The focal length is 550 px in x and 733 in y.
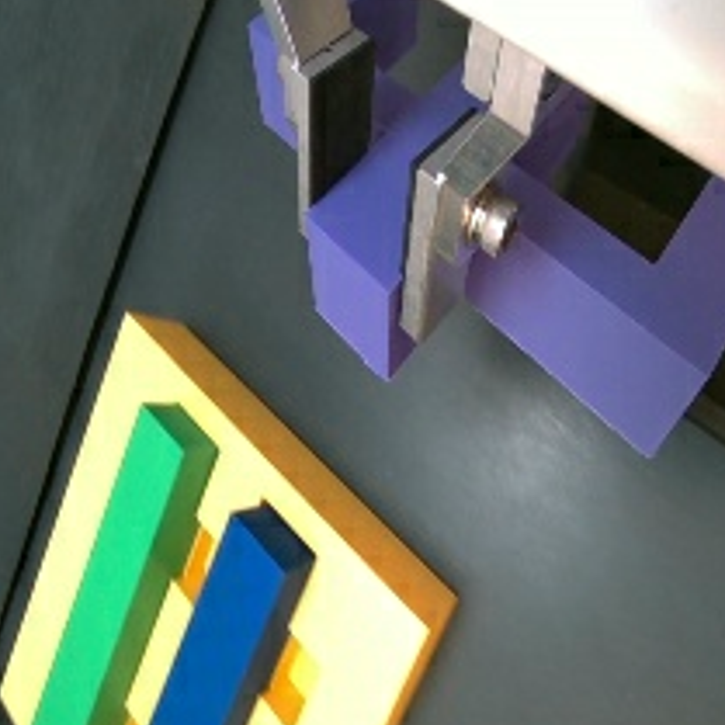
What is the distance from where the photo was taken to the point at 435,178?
115 mm

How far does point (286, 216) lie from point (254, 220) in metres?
0.025

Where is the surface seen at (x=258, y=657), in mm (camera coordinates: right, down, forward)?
(-50, 107, 260)

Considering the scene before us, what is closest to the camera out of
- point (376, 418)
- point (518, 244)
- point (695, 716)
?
point (518, 244)

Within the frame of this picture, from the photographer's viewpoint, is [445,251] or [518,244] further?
[518,244]

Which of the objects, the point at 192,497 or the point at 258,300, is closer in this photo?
the point at 192,497

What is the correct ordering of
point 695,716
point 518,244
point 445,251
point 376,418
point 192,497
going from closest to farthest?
point 445,251 → point 518,244 → point 695,716 → point 192,497 → point 376,418

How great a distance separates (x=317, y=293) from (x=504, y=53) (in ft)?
0.283

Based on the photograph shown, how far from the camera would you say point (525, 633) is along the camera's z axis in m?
0.279

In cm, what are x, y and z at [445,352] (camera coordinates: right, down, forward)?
(4.6, -0.4, 30.4)

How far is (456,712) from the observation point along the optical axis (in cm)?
29.1

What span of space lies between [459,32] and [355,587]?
0.770ft

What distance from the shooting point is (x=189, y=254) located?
387mm

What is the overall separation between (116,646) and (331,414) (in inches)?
6.08

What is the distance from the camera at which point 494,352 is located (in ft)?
0.960

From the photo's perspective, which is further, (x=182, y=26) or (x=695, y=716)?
(x=182, y=26)

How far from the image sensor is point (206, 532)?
32.6cm

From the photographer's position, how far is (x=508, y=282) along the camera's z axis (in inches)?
6.25

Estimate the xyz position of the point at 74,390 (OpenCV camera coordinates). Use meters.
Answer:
(-0.236, 0.017, 0.435)

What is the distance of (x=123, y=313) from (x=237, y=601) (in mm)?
231

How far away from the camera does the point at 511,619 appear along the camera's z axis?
282mm

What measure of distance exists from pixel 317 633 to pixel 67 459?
27.5cm

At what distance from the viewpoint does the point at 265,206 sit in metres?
0.360
